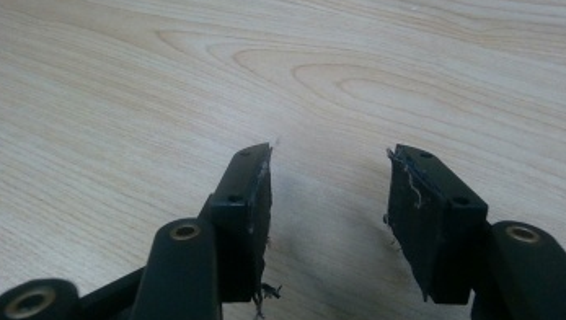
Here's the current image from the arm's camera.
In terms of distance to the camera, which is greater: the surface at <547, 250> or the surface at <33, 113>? surface at <33, 113>
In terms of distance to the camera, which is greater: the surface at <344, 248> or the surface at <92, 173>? surface at <92, 173>
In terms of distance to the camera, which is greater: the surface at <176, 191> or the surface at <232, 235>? surface at <176, 191>
